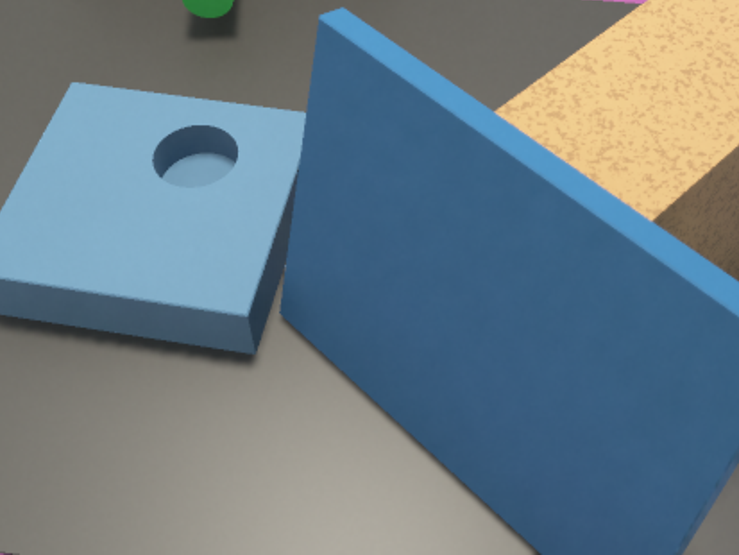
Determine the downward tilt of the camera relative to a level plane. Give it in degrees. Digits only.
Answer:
54
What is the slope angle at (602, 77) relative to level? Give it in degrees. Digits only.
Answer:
0
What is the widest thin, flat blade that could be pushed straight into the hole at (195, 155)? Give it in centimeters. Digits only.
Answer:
2.8
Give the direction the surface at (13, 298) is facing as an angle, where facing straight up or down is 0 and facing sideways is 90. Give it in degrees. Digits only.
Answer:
90
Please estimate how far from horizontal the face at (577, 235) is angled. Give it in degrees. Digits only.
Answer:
76
